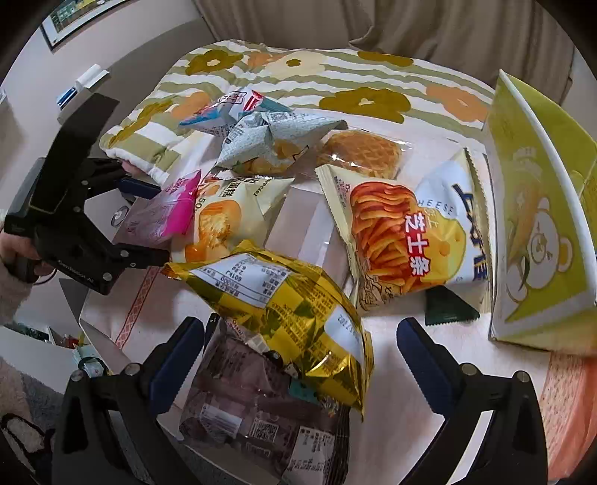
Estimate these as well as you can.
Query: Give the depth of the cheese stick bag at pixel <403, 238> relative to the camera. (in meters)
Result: 0.111
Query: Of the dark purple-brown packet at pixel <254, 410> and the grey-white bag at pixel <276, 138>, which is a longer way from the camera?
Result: grey-white bag
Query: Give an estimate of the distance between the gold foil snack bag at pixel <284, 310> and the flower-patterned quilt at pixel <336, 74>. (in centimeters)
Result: 94.6
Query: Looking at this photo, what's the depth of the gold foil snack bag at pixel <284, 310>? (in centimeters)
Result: 9.9
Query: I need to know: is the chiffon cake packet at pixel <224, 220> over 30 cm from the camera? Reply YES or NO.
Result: NO
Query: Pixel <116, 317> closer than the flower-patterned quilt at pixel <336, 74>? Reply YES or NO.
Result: YES
